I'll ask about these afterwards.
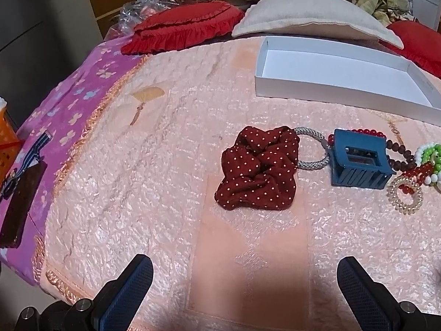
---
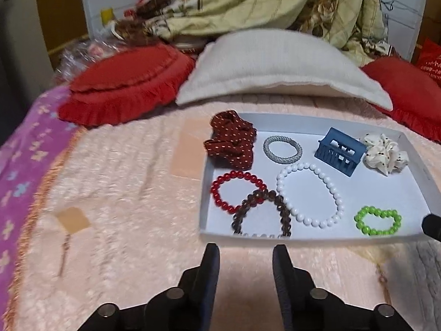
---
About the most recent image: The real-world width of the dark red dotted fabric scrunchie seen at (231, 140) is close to 2.2 inches.
